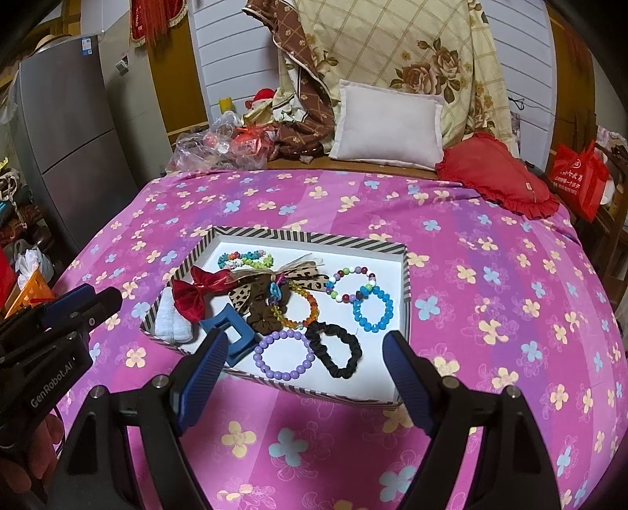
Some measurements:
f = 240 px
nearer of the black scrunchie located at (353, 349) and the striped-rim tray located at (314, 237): black scrunchie
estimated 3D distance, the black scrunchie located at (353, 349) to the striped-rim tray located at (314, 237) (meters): 0.190
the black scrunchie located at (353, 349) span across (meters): 0.046
